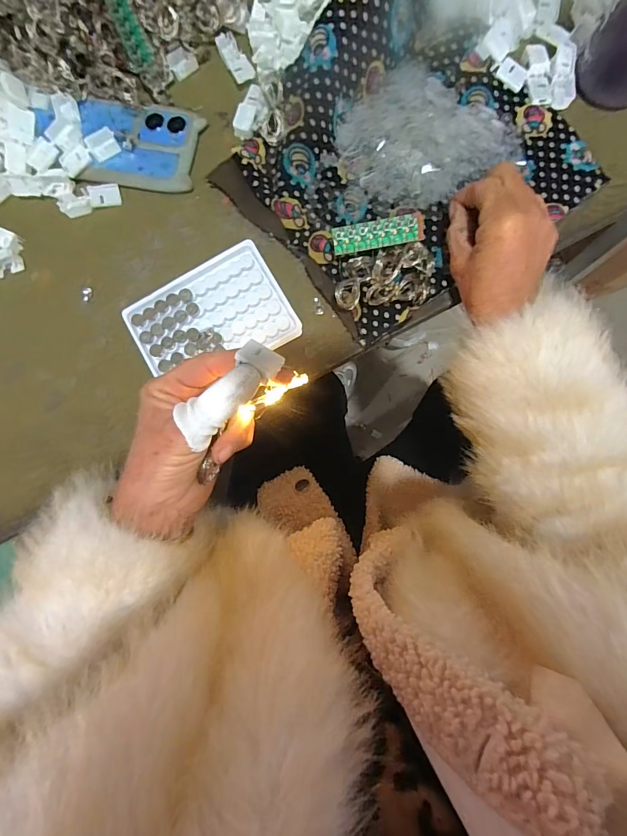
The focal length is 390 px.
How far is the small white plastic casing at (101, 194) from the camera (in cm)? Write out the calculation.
Endpoints: (87, 196), (121, 196)
Real size ≈ 3.2 cm
Size in pixels = 121 - 87 = 34 px
Distance from the camera = focal length · real size / size in pixels = 390 · 3.2 / 34 = 36.7 cm
